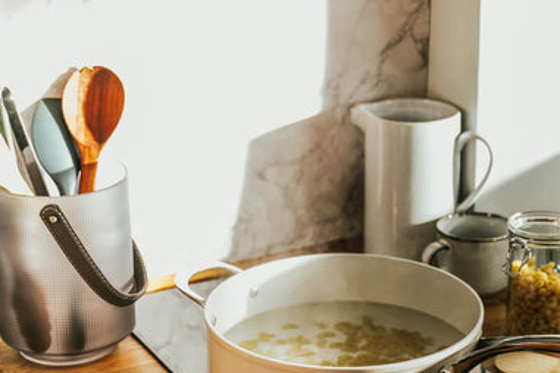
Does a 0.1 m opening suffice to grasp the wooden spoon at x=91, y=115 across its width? yep
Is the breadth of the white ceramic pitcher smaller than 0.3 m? yep
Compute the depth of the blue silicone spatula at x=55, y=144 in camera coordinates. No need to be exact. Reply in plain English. Looks like 1.6 m.
